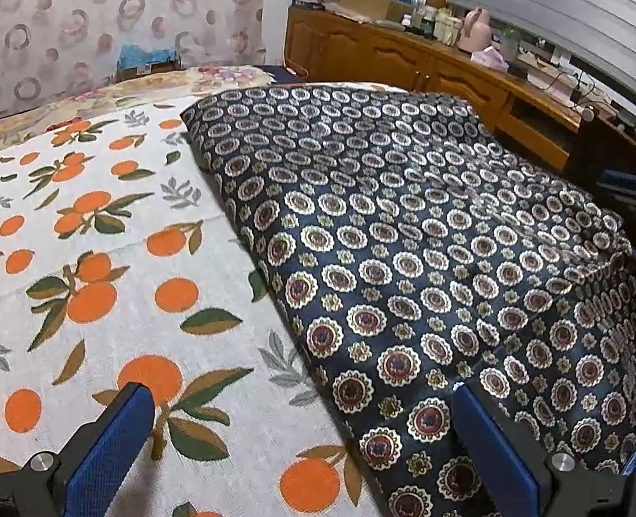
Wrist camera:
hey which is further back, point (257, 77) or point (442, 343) Probably point (257, 77).
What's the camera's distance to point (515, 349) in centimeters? It's about 14.4 centimeters away.
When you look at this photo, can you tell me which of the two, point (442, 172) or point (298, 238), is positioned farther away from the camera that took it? Point (442, 172).
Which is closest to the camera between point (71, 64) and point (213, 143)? Point (213, 143), I think.
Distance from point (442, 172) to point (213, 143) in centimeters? Approximately 16.9 centimeters.
